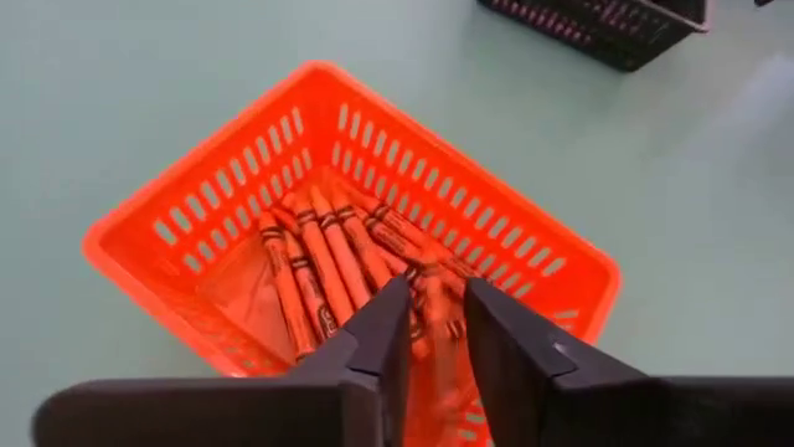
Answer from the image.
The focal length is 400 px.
How far would the fingers have to move in a straight line to touch the orange tray at (185,221)?
[1] 19.1 cm
[2] 11.0 cm

[2] 11.0 cm

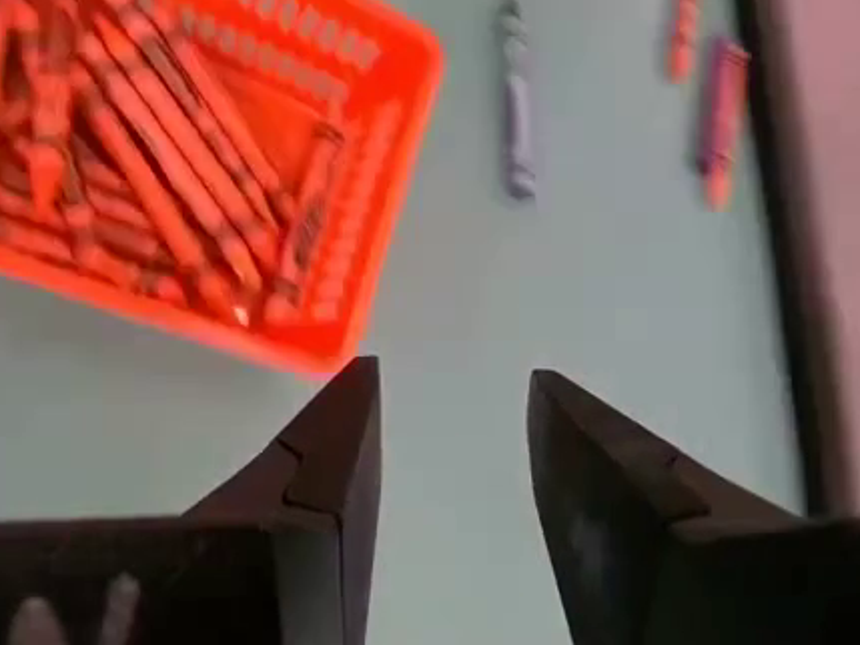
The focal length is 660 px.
How far would the fingers have to move in a straight line to touch the orange crayon at (686,1)?
[1] 35.0 cm
[2] 72.6 cm
[3] 150.3 cm
[4] 311.4 cm

[1] 35.0 cm

